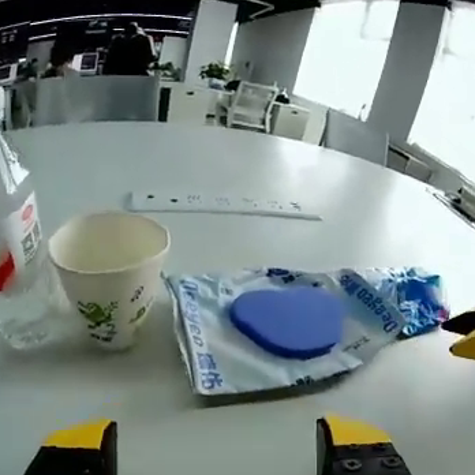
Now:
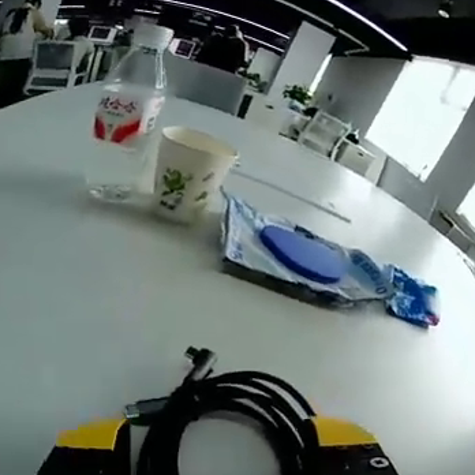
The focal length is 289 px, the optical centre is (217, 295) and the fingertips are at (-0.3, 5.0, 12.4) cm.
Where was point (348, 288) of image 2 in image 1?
[354, 344]
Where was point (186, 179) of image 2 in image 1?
[109, 309]
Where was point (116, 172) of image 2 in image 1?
[23, 310]
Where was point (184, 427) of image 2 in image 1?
out of view
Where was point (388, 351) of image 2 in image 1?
[409, 385]
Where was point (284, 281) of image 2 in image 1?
[280, 388]
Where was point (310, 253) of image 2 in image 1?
[298, 315]
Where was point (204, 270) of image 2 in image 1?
[174, 412]
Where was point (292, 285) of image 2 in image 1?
[291, 387]
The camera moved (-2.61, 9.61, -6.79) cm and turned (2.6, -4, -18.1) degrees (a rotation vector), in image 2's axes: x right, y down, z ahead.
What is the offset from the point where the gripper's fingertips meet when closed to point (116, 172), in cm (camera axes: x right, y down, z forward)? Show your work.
Match in image 1: (23, 310)
Lens distortion: too large to triangulate
Depth ~ 23.6 cm
Right of the camera ~ -9.2 cm
Down from the camera ~ -11.2 cm
Offset = (right, down, depth) - fingertips = (-9.2, -11.2, 23.6) - (-0.3, 5.0, 12.4) = (-8.9, -16.2, 11.2) cm
Between the fingers? no
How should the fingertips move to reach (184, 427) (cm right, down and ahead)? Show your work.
Match in image 1: out of view, so can't triangulate
Depth ~ 13.4 cm
Right of the camera ~ -1.6 cm
Down from the camera ~ 6.7 cm
Offset = (right, down, depth) - fingertips = (-1.6, 6.7, 13.4) - (-0.3, 5.0, 12.4) = (-1.3, 1.7, 1.0) cm
Between the fingers? maybe
